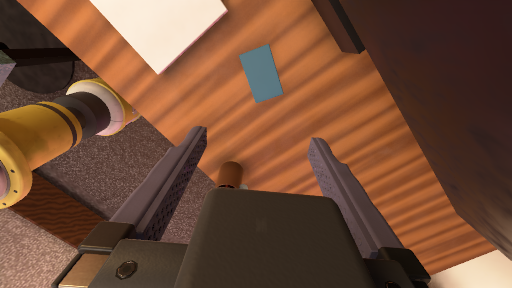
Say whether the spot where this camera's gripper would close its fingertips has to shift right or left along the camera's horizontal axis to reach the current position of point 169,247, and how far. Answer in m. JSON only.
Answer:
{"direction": "left", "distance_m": 0.026}

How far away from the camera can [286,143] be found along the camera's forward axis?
0.441 meters

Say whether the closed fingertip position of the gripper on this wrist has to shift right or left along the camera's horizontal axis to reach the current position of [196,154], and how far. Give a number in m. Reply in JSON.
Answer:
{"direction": "left", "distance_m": 0.040}

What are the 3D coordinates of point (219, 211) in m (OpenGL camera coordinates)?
(-0.007, -0.014, -0.043)

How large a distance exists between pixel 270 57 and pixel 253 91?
6.5 centimetres

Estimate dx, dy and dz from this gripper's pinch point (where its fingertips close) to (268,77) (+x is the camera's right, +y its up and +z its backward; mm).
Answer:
(21, 117, -213)

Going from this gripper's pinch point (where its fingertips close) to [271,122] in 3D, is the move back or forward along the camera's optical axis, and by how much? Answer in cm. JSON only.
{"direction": "forward", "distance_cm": 25.3}

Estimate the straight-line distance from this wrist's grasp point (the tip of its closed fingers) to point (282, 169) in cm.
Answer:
31.0

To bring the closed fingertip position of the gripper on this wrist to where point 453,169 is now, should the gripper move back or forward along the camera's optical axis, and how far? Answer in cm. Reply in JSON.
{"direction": "forward", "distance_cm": 7.8}

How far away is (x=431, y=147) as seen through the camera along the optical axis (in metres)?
0.261

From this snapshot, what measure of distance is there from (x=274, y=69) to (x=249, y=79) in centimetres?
4.8

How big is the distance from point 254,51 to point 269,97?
0.084 metres

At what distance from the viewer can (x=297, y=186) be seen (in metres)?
0.487

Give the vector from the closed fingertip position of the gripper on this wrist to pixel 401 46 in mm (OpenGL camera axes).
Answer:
(120, 80, -10)

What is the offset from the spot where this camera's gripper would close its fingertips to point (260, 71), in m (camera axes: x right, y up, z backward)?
(0.006, 0.127, -0.208)

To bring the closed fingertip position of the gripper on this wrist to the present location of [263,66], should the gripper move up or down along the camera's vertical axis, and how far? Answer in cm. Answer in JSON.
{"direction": "up", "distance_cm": 13.4}

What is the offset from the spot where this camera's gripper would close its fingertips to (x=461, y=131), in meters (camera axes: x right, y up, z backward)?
(0.174, 0.009, -0.013)

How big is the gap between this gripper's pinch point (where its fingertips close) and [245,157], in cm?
29.0

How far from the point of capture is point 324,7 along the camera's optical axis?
30.3 cm

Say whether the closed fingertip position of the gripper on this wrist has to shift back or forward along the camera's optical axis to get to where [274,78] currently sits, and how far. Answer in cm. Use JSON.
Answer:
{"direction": "forward", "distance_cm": 21.3}
